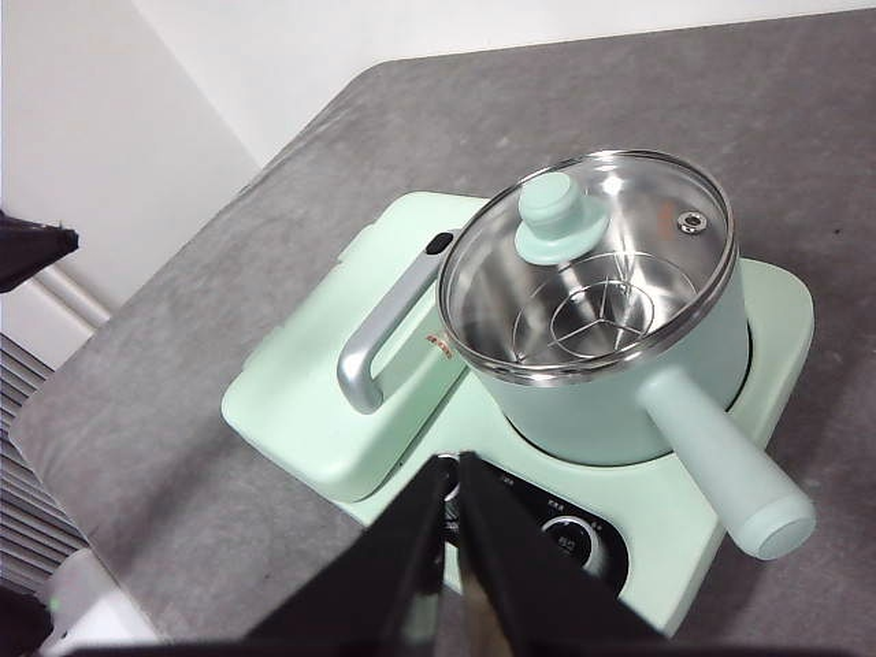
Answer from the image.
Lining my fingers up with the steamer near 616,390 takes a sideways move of 7.6 cm right.
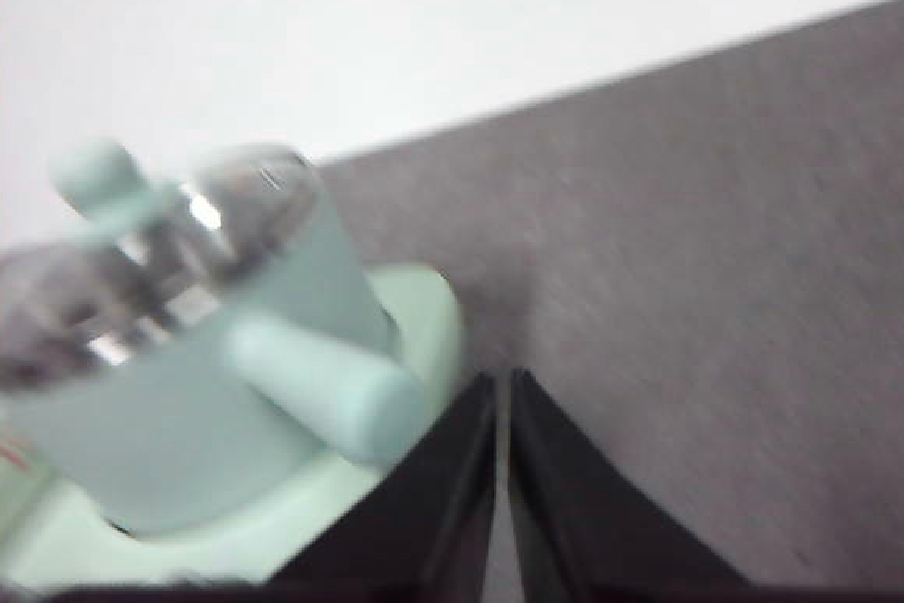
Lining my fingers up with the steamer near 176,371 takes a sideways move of 11.4 cm left.
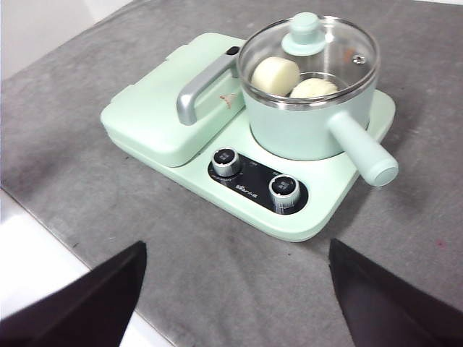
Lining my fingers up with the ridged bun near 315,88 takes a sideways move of 8.8 cm right.
